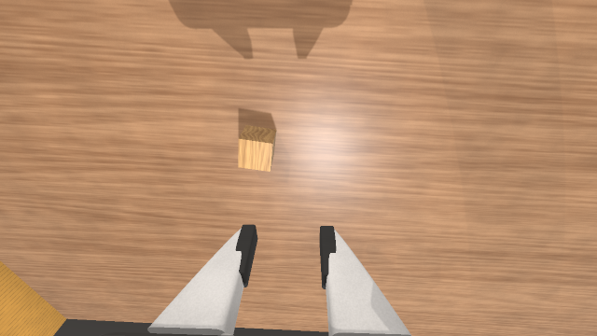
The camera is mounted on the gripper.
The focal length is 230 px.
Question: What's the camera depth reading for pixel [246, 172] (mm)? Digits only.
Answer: 293

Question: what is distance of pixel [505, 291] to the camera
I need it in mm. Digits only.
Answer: 431

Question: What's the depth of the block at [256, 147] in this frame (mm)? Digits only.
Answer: 232

